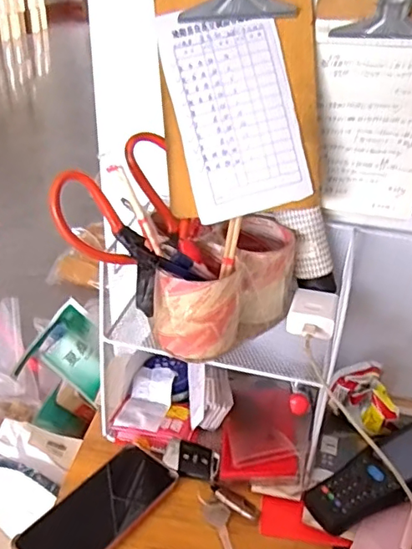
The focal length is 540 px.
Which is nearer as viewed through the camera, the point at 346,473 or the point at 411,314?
the point at 346,473

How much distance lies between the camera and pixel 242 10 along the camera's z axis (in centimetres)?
48.0

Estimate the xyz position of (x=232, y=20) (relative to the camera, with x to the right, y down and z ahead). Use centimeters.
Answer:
(2.4, -22.7, 48.4)

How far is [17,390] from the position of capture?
1066 mm

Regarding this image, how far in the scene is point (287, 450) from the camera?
1.894 feet

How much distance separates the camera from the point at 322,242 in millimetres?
580

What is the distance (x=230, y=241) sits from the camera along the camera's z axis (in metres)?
0.520

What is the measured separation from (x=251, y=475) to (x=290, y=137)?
0.353 metres

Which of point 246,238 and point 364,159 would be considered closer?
point 364,159

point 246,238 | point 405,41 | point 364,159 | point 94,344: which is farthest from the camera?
point 94,344

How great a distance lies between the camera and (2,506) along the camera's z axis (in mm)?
870

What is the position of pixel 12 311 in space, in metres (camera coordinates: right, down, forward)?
(-0.408, 0.079, 1.156)

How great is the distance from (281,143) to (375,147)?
11.0cm

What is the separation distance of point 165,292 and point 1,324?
768 millimetres

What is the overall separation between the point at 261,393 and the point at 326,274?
0.554 feet

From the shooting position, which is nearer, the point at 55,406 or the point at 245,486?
the point at 245,486

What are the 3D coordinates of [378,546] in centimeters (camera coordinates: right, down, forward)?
(16.7, 26.5, 51.2)

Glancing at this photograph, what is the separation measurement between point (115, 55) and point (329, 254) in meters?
0.306

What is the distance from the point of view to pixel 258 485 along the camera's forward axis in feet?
1.872

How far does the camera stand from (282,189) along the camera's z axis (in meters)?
0.507

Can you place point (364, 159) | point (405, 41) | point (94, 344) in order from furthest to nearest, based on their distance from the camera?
point (94, 344) → point (364, 159) → point (405, 41)

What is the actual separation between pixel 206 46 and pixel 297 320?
281mm

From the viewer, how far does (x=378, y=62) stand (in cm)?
50.2
